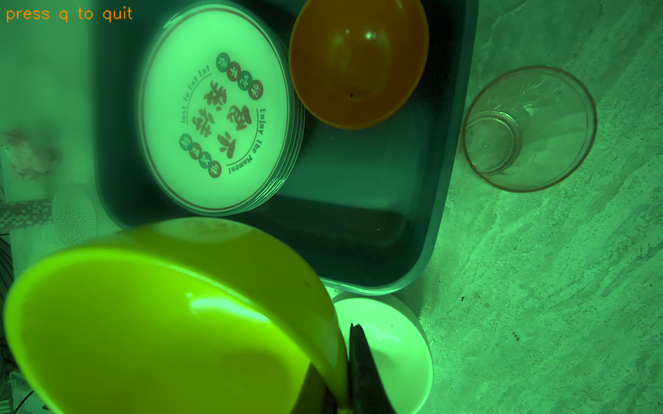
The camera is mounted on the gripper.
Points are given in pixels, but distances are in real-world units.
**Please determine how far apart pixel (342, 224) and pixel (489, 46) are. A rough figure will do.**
Roughly 0.21m.

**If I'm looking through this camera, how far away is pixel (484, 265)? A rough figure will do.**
Somewhere near 0.23m.

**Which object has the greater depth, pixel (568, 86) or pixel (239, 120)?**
Pixel (239, 120) is deeper.

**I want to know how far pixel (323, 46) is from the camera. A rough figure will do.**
I'd estimate 0.21m.

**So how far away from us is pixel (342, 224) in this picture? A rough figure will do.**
0.26m.

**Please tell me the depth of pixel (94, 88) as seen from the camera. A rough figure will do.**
That's 0.24m.

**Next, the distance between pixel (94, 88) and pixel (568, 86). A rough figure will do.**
0.40m

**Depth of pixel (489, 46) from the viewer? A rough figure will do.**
That's 0.21m.

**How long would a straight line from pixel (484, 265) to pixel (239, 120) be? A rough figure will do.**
roughly 0.29m

